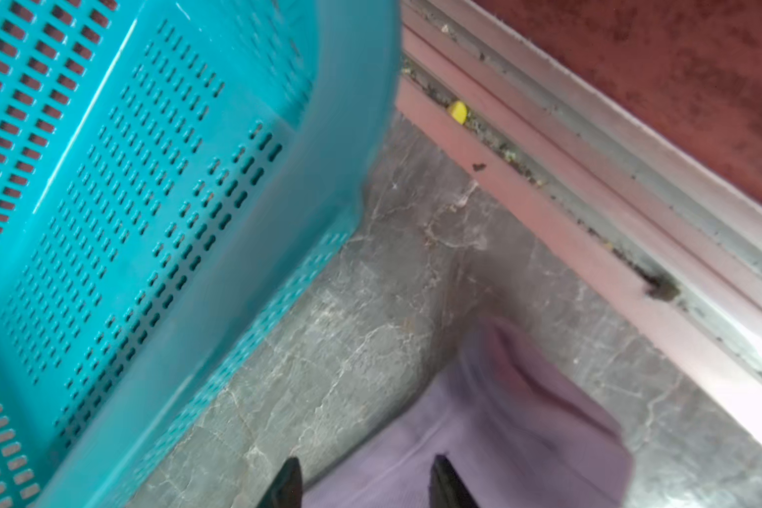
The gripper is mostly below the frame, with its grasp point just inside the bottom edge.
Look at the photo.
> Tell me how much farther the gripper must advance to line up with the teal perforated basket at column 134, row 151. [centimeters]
16.3 cm
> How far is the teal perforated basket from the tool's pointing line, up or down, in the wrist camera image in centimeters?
up by 6.7 cm
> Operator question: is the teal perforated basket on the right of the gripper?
no
